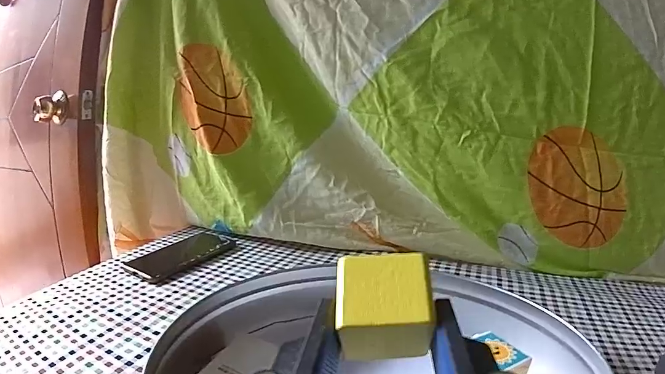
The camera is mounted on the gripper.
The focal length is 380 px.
Depth comparison of the yellow block and the round metal tray: the farther is the round metal tray.
The real-world width of the yellow block is close to 0.028 meters.
The vector from the round metal tray seen at (549, 317) to the yellow block seen at (382, 314) has a length of 0.195 meters.
